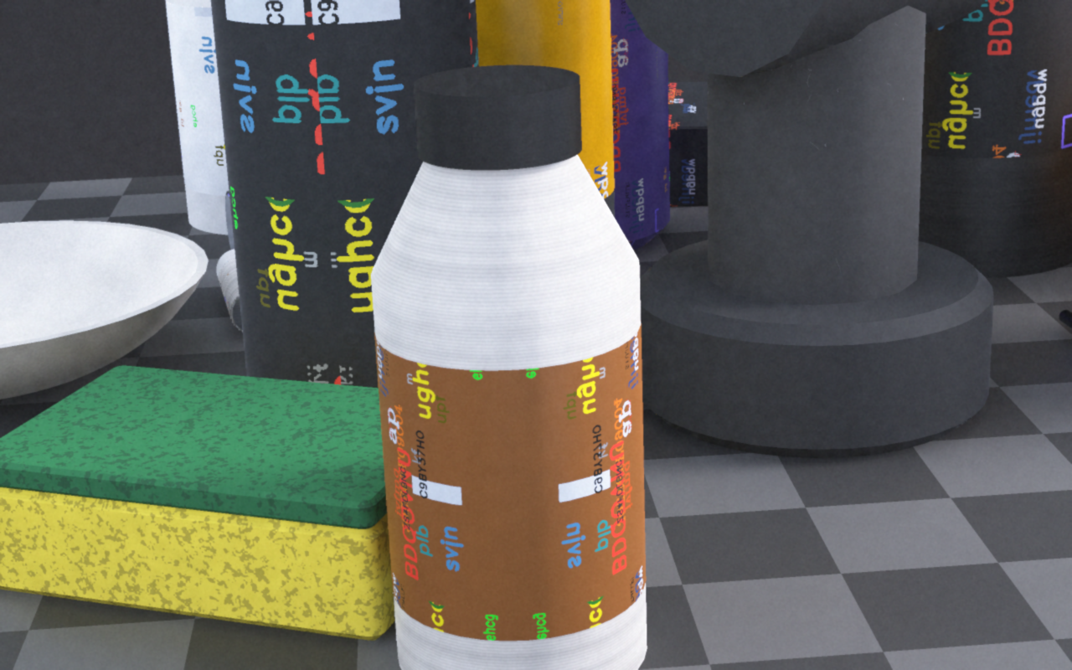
Query: Please give distance of the spot at x=249, y=411 from the bottle seen at x=511, y=389. Measure in millimeters. Leave out the unit.
Result: 107
Query: Can you tell if the bottle seen at x=511, y=389 is closer to the camera than the sponge seen at x=204, y=501?
Result: Yes.
Query: What is the distance between the spot at x=208, y=591 and the sponge seen at x=204, y=501, measured point to point in millimeters? Leave out the unit.
Result: 21
Query: So how far away from us is the spot at x=321, y=81 in this picture in millimeters? Leave out the unit.
Result: 420
Query: Of the spot at x=420, y=564 and the spot at x=249, y=411, which one is farther from the camera?
Result: spot at x=249, y=411
